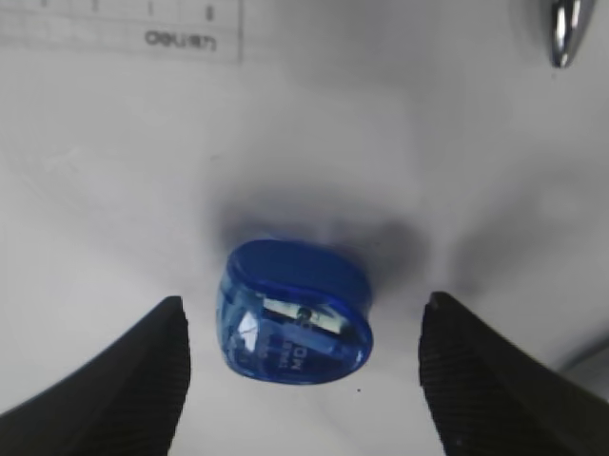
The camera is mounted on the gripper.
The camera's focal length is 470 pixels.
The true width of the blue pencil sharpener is 4 cm.
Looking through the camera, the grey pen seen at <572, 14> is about 8 cm away.
